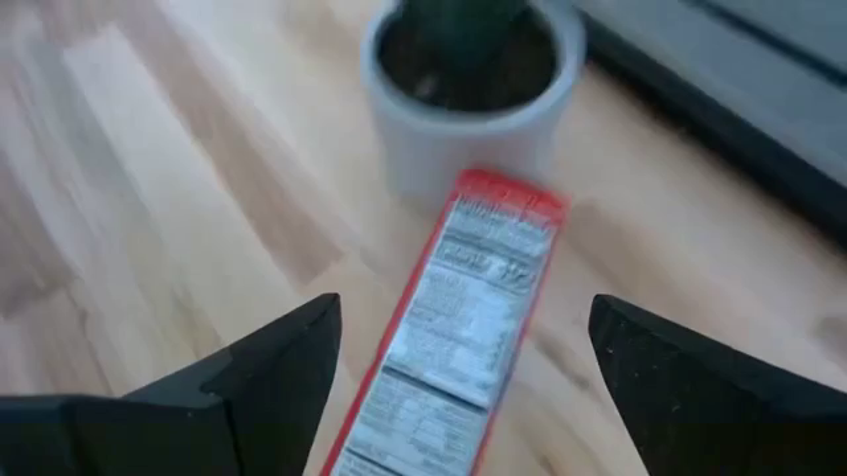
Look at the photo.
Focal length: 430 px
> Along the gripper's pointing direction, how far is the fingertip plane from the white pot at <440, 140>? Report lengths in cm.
roughly 9.9 cm
